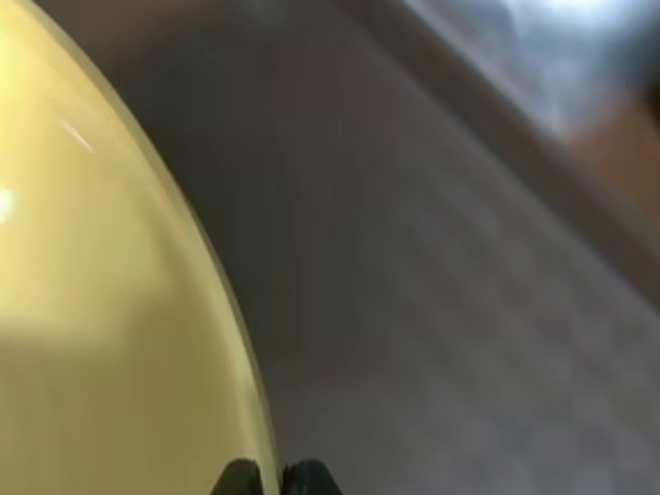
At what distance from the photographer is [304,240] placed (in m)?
0.278

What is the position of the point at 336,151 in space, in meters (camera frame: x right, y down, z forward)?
(0.002, -0.037, 0.288)

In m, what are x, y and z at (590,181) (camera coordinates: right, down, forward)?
(0.094, -0.024, 0.280)

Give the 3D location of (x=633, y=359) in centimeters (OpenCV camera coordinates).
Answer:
(10.2, 3.8, 26.2)

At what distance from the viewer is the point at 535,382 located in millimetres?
261

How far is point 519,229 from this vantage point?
10.89 inches

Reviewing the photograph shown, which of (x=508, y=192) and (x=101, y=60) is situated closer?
(x=508, y=192)

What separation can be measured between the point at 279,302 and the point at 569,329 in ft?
0.334

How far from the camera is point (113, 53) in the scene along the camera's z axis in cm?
30.7

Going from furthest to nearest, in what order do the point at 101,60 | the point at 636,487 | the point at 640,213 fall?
the point at 101,60
the point at 640,213
the point at 636,487

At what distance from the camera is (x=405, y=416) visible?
25.8 cm

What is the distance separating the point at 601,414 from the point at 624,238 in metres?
0.063

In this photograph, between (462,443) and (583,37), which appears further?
(583,37)

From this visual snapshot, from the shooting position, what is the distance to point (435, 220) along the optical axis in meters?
0.279

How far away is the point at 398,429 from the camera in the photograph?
10.11 inches

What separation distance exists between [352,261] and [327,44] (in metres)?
0.092

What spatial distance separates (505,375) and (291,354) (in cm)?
7.4

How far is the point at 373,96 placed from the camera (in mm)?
294

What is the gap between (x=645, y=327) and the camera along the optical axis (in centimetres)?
26.5

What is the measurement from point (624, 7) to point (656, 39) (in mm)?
26

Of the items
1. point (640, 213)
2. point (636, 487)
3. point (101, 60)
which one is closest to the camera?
point (636, 487)

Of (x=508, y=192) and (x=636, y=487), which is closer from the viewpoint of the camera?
(x=636, y=487)

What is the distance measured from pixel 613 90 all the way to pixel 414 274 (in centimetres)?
10.3
